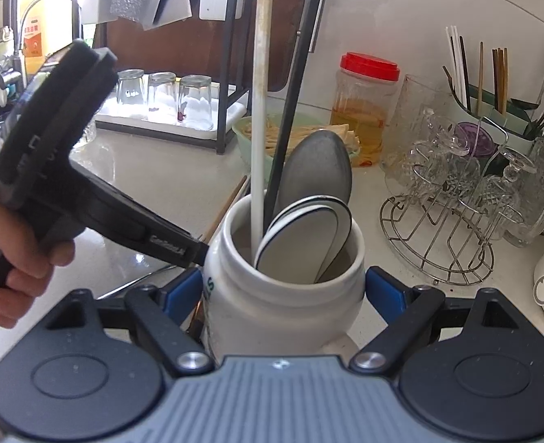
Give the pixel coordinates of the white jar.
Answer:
(282,287)

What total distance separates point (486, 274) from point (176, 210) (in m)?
0.38

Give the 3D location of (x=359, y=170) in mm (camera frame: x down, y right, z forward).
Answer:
(-79, 136, 450)

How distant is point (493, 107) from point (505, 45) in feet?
0.43

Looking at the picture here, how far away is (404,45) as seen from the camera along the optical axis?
402 mm

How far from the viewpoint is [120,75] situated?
0.45 meters

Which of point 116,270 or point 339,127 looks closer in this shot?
point 116,270

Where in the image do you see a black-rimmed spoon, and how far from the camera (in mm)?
[306,240], 113 mm

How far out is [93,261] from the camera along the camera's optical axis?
257 mm

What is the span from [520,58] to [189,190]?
0.59m

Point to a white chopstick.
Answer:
(262,112)

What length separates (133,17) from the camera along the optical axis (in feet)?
1.11

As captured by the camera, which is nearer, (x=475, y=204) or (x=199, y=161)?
(x=475, y=204)

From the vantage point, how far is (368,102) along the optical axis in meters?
0.40

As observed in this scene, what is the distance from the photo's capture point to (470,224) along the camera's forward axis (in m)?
0.35

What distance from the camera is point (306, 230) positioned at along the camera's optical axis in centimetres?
11.1

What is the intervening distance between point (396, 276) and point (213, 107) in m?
0.39

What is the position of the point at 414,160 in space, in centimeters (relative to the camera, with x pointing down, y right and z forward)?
(-6.9, 16.8, 32.2)

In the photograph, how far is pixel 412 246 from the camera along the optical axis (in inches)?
12.82
